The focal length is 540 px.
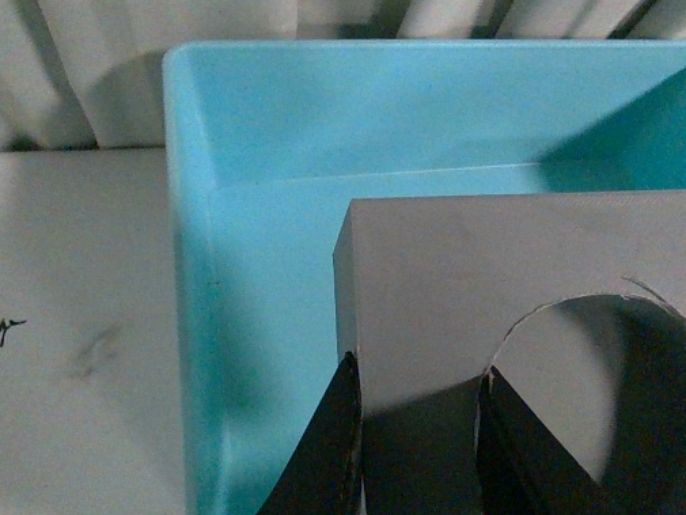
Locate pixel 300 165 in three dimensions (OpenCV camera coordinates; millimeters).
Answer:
(-25, -55, 325)

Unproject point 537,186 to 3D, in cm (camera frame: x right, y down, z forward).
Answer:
(13.3, -4.8, 36.7)

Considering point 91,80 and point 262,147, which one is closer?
point 91,80

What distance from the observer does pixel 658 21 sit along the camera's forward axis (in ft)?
0.99

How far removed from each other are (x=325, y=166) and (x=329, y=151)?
0.041 feet

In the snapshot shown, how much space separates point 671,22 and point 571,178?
112 millimetres

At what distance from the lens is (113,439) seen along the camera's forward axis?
258 mm

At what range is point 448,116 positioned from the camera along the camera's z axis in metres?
0.32

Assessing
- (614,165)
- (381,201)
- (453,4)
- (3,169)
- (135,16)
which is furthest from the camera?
(614,165)

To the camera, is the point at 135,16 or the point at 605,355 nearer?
the point at 605,355

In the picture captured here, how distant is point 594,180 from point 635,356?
1.006 feet

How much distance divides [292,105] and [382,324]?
21.4 cm

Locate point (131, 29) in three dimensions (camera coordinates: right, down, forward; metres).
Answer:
(-0.094, -0.101, 0.241)

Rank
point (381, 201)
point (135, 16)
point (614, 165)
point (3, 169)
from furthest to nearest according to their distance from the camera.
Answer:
point (614, 165), point (3, 169), point (135, 16), point (381, 201)

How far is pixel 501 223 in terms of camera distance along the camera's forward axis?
9.8cm

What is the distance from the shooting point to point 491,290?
95mm

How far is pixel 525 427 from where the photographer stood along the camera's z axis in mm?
80

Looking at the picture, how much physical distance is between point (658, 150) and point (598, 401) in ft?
1.03

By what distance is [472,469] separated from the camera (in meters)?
0.09

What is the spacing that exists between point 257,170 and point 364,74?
8.6 centimetres

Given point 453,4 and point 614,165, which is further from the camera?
point 614,165

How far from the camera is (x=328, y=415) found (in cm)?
8.3

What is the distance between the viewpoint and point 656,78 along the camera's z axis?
0.32 metres
